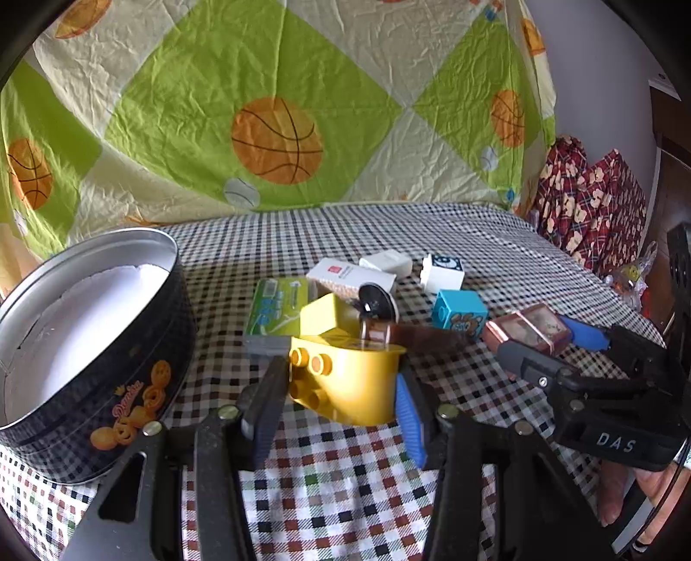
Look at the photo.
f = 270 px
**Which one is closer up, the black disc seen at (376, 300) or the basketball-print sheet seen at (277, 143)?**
The black disc.

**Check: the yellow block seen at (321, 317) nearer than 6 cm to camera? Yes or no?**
No.

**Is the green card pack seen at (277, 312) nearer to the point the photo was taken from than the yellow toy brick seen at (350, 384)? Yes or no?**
No.

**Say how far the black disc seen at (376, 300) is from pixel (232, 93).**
37.7 cm.

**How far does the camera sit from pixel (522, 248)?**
39.4 cm.

